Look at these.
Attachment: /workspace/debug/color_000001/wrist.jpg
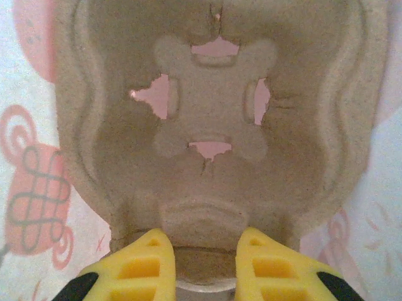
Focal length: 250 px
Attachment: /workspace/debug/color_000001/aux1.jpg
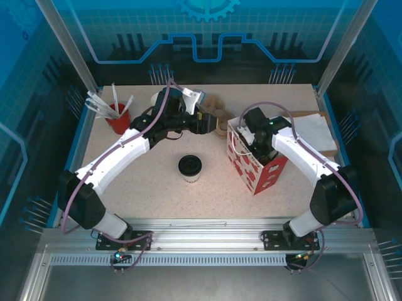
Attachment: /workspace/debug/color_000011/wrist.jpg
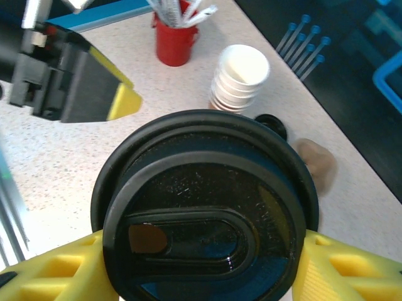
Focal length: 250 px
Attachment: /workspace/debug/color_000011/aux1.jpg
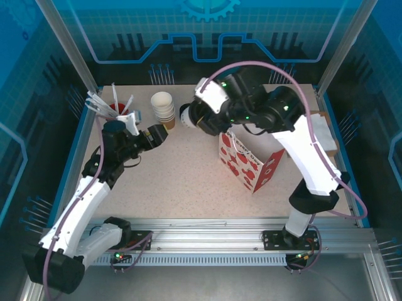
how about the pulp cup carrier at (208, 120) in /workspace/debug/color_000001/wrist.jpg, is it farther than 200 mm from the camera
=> nope
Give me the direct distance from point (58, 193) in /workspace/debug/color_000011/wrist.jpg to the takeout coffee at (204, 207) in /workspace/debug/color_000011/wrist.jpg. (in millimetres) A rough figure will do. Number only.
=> 473
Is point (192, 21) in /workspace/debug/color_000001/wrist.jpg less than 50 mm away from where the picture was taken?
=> nope
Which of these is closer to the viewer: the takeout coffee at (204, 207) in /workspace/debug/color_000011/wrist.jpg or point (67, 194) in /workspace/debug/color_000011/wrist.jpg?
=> takeout coffee at (204, 207) in /workspace/debug/color_000011/wrist.jpg
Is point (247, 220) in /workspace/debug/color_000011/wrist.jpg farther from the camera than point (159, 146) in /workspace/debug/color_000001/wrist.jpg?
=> nope
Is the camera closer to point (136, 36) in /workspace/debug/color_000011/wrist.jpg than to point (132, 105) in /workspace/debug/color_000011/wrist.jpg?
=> nope
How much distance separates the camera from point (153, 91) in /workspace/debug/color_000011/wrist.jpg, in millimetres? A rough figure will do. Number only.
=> 580
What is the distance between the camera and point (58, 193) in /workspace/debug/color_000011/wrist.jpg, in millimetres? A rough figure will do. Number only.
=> 464
